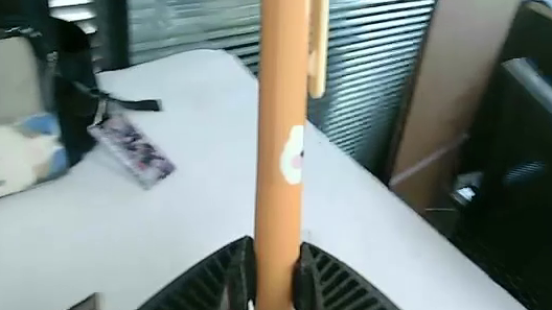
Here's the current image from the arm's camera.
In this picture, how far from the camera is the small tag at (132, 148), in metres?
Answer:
0.557 metres
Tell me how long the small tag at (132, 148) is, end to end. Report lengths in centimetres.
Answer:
9.7 centimetres
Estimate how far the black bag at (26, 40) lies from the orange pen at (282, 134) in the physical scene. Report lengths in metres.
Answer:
0.392 metres
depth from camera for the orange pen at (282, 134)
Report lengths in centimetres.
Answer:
12.1 centimetres
